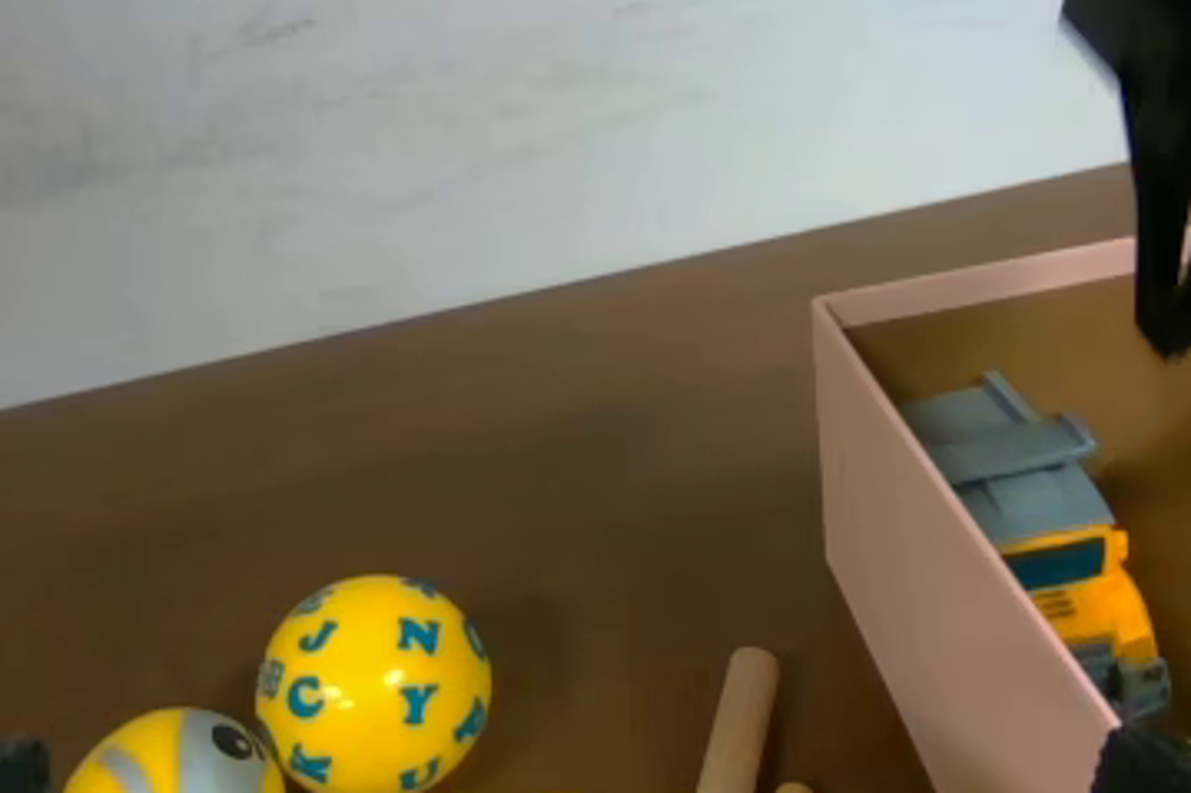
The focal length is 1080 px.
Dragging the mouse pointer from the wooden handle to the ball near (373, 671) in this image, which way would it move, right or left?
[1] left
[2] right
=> 1
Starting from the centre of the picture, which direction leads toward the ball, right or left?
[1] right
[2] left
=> 2
